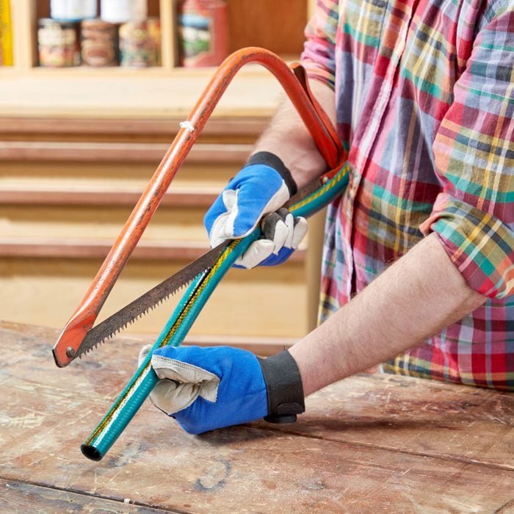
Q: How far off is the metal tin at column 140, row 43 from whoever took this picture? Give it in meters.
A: About 2.94 metres.
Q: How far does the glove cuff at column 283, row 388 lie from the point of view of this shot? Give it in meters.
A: About 1.50 metres.
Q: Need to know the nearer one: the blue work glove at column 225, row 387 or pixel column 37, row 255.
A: The blue work glove at column 225, row 387.
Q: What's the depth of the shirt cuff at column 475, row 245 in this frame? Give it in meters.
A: About 1.47 metres.
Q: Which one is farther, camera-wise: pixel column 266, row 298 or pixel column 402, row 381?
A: Pixel column 266, row 298.
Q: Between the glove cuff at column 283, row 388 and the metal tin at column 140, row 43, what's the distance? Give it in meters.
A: About 1.59 metres.
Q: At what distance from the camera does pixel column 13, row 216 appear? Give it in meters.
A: About 2.72 metres.
